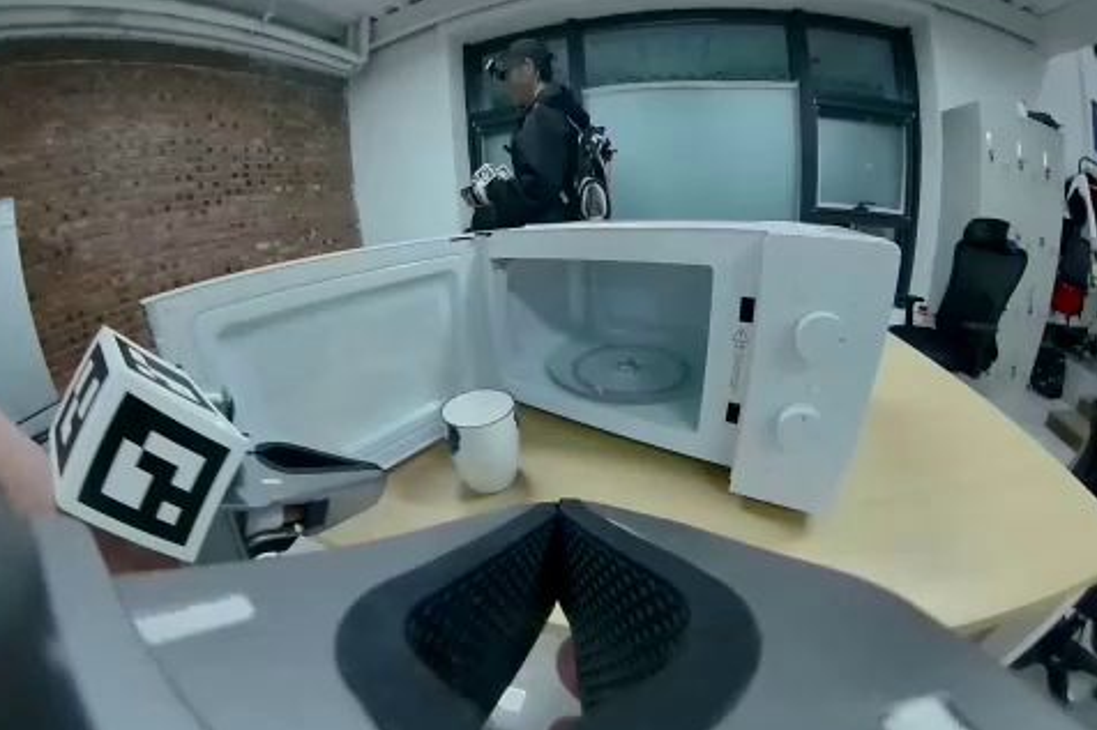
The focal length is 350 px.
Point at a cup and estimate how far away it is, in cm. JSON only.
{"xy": [482, 440], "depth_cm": 31.5}
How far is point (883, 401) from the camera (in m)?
0.41
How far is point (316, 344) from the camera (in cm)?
29.4
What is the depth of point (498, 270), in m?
0.45
